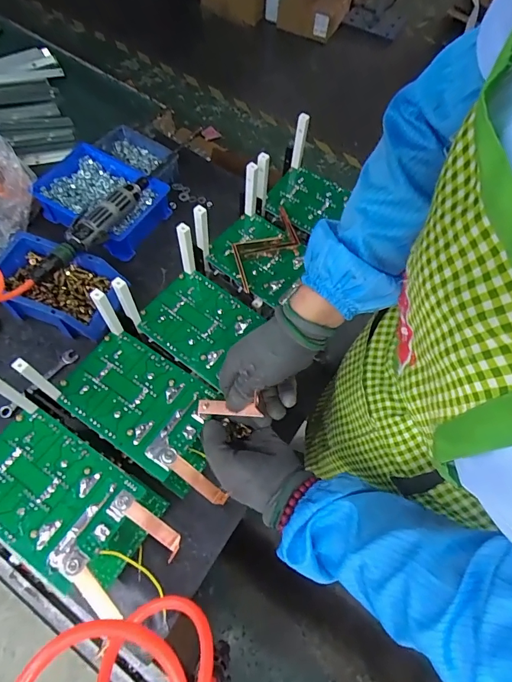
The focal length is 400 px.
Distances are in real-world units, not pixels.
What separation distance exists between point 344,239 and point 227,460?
9.57 inches

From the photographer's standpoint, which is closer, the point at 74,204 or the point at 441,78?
the point at 441,78

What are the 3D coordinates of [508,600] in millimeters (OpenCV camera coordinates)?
(149, 153, 233)

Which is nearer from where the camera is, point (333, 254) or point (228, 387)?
point (333, 254)

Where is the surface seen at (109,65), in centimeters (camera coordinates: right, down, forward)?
(-68.9, -129.8, 186.3)

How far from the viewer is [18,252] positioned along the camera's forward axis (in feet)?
2.01

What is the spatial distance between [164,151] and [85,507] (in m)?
0.63

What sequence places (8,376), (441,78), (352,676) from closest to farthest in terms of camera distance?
1. (441,78)
2. (8,376)
3. (352,676)

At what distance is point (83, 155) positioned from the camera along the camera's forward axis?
713 millimetres

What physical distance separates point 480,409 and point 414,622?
0.17 m

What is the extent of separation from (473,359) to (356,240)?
17.8cm

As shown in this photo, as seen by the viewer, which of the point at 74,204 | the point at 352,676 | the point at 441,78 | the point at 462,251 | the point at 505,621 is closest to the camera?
the point at 462,251

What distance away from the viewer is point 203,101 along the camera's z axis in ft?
6.16

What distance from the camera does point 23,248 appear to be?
612 mm

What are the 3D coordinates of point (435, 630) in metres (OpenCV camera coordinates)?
(0.118, 0.190, 0.260)

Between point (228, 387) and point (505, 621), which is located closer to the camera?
point (505, 621)

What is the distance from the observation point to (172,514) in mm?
507

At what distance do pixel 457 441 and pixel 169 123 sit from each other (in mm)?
876

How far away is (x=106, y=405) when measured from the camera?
0.45m

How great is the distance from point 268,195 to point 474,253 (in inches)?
17.31

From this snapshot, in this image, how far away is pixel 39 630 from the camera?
463 mm

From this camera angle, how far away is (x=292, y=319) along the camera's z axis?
1.247 ft

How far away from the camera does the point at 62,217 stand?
679 millimetres
